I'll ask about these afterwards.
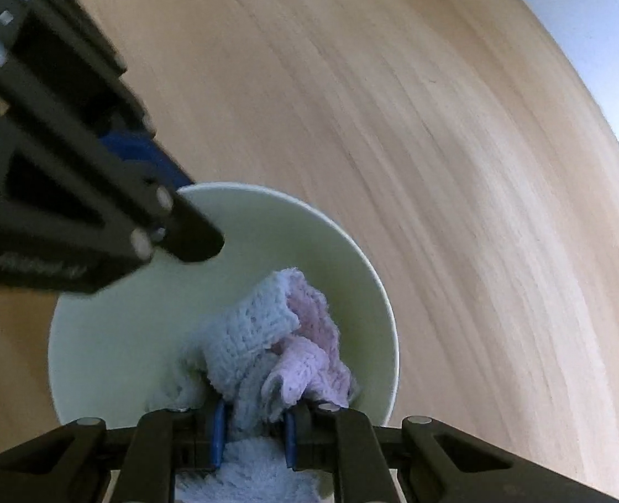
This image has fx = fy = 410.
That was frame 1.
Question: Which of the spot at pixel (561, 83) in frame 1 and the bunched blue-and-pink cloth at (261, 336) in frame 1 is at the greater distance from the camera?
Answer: the spot at pixel (561, 83) in frame 1

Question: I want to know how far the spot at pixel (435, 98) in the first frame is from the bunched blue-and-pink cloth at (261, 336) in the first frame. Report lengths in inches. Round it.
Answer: 9 inches

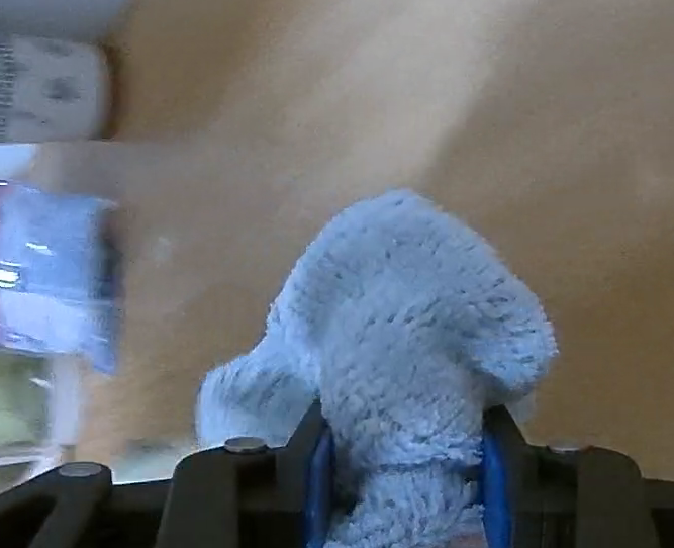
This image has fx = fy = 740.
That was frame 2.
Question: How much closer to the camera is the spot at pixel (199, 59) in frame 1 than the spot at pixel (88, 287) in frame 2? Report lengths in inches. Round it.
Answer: 9 inches

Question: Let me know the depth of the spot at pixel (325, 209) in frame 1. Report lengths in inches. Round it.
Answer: 9 inches

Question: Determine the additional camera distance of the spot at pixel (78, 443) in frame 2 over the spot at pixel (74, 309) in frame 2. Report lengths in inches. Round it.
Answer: 4 inches

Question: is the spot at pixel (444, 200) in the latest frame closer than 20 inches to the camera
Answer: yes

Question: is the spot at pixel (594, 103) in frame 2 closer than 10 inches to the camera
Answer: yes

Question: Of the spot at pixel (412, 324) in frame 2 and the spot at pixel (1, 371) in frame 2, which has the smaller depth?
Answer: the spot at pixel (412, 324) in frame 2

